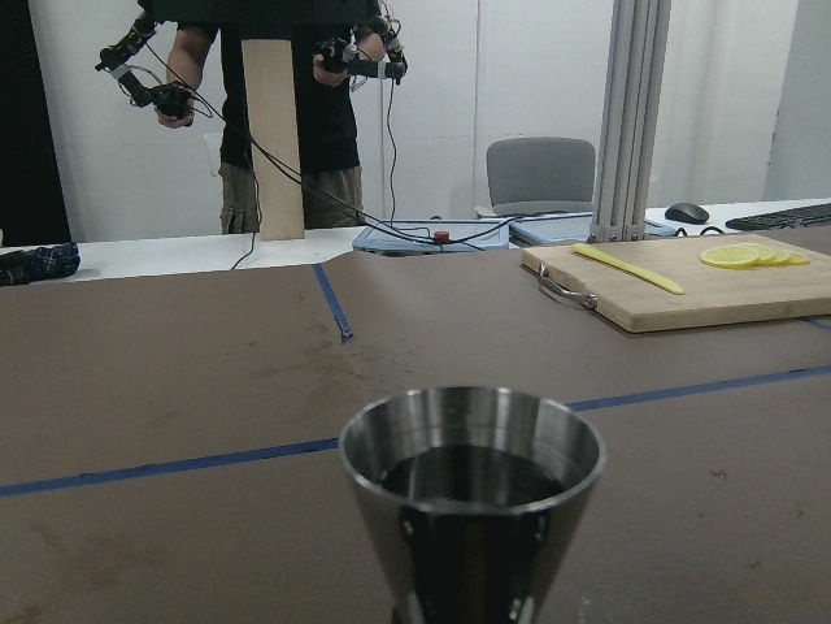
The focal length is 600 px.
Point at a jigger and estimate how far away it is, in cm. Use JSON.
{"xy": [497, 533], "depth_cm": 15.5}
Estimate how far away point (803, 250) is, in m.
0.70
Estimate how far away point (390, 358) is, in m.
0.47
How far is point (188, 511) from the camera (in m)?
0.30
